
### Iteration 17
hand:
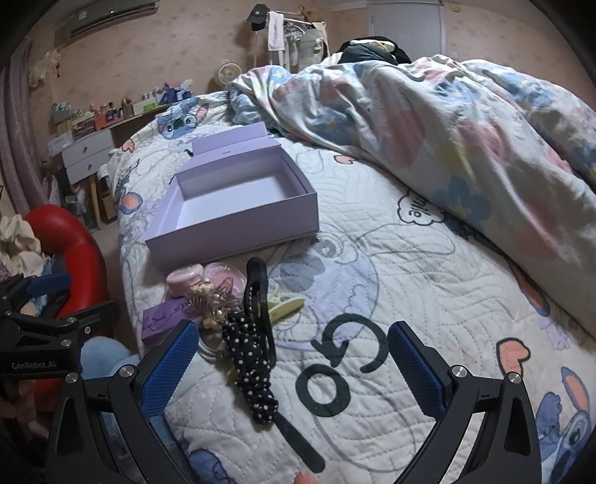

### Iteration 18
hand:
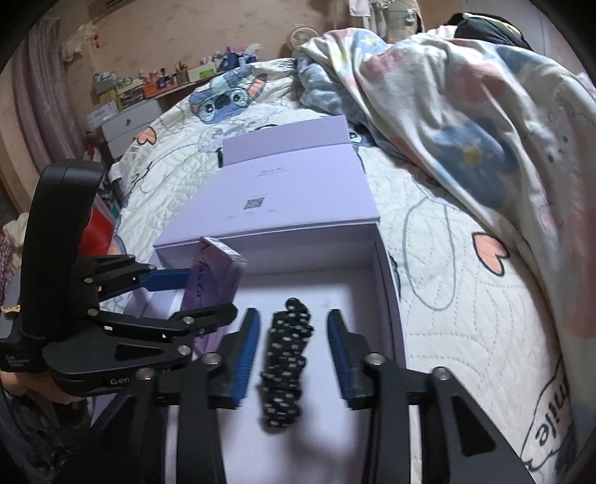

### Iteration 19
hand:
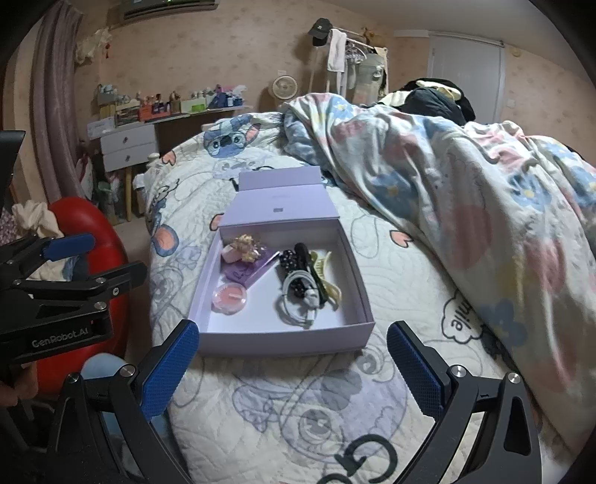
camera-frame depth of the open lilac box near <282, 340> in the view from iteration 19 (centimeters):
24.5
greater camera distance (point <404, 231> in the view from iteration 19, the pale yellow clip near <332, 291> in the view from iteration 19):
point <404, 231> in the view from iteration 19
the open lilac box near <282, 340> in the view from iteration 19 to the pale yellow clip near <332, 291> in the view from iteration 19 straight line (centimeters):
11.4
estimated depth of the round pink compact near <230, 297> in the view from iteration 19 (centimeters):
33.3
